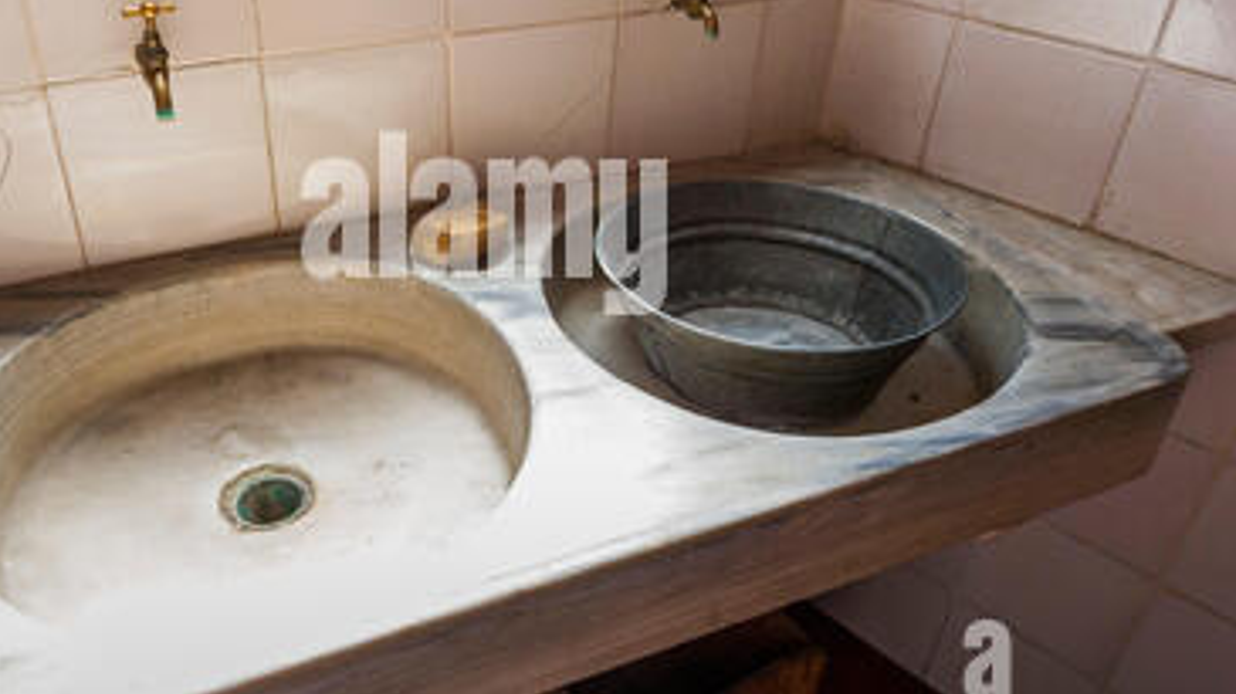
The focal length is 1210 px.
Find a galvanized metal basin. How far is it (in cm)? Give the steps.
Location: (780, 296)
Edge pixels: (614, 286), (960, 309)
Apparent size = √((960 - 614)² + (309 - 286)²) = 347 px
True size ≈ 30.2 cm
Depth = focal length × true size / apparent size = 1210 × 30.2 / 347 = 105.3 cm
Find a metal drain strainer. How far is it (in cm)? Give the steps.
Location: (265, 499)
Edge pixels: (221, 506), (313, 489)
Apparent size = √((313 - 221)² + (506 - 489)²) = 94 px
True size ≈ 7.0 cm
Depth = focal length × true size / apparent size = 1210 × 7.0 / 94 = 90.1 cm
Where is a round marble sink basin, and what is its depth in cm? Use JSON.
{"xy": [231, 438], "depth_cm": 96.4}
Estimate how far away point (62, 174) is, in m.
0.956
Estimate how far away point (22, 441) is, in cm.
91.6
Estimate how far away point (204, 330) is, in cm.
102.6
